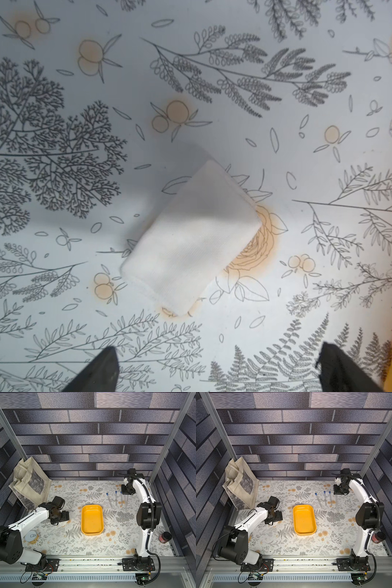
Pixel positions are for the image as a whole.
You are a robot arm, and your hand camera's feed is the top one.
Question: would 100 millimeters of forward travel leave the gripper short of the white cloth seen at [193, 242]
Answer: Nope.

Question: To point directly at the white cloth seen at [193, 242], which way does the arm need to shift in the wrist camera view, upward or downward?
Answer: Up.

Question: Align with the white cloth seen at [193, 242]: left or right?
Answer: Left.

